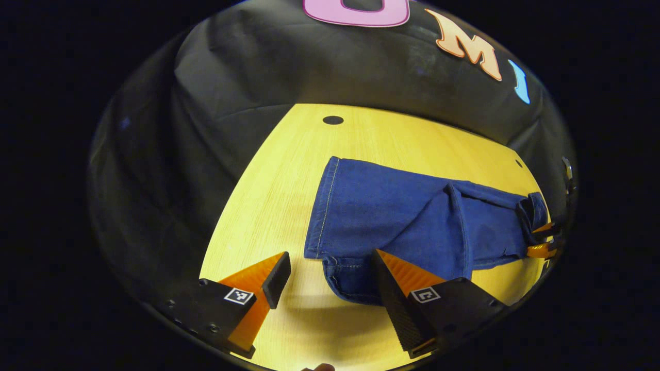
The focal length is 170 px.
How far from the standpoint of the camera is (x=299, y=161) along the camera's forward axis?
0.242 metres

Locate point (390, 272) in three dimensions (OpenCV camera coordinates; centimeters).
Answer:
(4.2, 6.6, 9.5)

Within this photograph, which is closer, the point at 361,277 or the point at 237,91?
the point at 361,277

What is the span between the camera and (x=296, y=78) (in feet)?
0.973

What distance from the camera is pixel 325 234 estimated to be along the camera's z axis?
165 millimetres

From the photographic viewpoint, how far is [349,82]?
30.6 centimetres

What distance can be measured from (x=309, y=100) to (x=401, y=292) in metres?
0.437

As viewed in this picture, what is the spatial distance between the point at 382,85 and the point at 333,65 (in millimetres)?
127

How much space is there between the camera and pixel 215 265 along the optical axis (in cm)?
13.8

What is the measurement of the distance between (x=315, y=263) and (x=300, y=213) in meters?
0.068

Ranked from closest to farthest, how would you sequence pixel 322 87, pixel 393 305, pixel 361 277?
pixel 393 305 < pixel 361 277 < pixel 322 87

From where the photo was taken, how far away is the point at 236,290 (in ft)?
0.204

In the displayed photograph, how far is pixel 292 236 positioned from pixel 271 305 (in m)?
0.096

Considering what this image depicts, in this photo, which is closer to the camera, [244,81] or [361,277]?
[361,277]

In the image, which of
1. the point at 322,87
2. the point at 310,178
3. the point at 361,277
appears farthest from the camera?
the point at 322,87

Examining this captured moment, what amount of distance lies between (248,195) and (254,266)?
0.409 feet

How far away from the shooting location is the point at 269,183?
214mm

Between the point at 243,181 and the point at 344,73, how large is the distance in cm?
33.1

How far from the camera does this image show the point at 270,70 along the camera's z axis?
269mm

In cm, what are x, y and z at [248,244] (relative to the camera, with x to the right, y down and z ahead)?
(-9.2, 7.2, 16.1)

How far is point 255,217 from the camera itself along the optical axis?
0.597 ft

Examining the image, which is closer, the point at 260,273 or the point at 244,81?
the point at 260,273

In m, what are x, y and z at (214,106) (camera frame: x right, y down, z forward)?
(-0.314, -0.252, 0.311)
